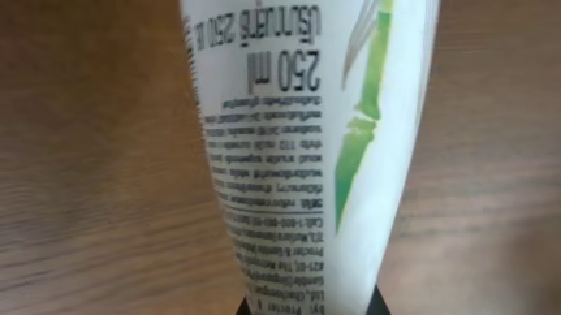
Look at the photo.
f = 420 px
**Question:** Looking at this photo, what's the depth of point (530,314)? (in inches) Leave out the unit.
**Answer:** 10

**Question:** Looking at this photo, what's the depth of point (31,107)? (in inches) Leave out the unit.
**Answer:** 7

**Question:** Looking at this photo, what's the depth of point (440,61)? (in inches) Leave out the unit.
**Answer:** 8

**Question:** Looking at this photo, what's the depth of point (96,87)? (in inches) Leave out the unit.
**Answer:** 7

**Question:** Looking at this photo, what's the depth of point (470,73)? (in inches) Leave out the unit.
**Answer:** 8

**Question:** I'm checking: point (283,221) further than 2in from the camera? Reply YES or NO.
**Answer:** YES

